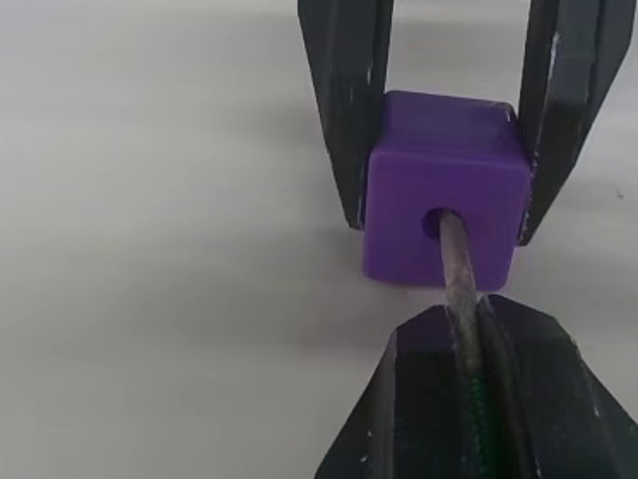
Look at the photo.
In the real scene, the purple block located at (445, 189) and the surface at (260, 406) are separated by 0.048 m, point to point.
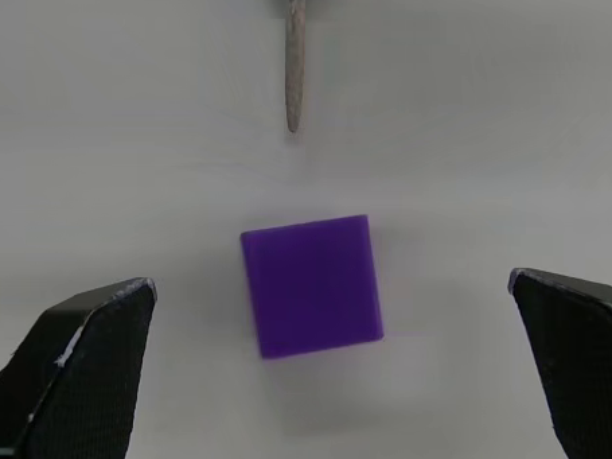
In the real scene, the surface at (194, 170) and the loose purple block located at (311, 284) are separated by 0.044 m, point to point.
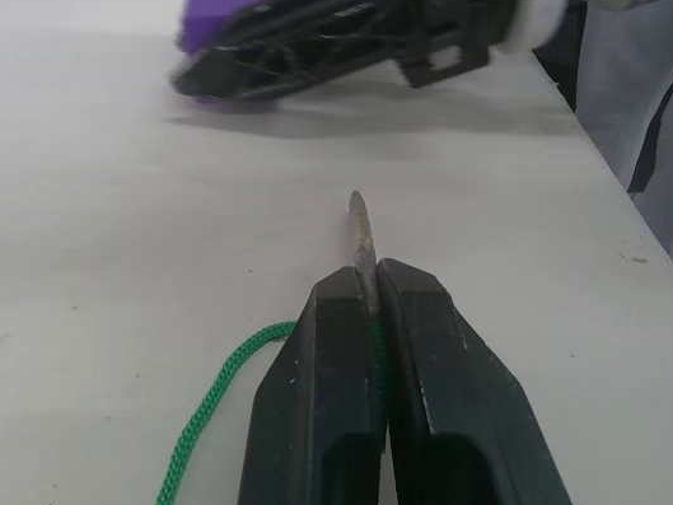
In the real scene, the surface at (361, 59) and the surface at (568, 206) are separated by 0.078 m, point to point.
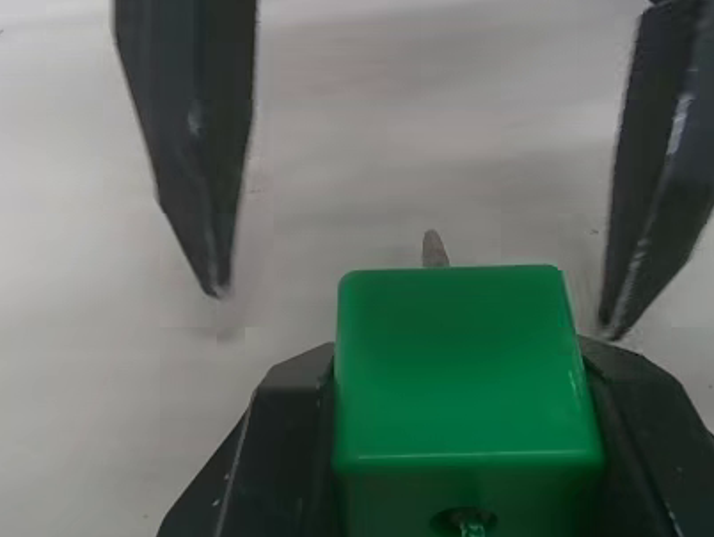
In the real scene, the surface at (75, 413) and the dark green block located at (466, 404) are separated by 0.071 m, point to point.
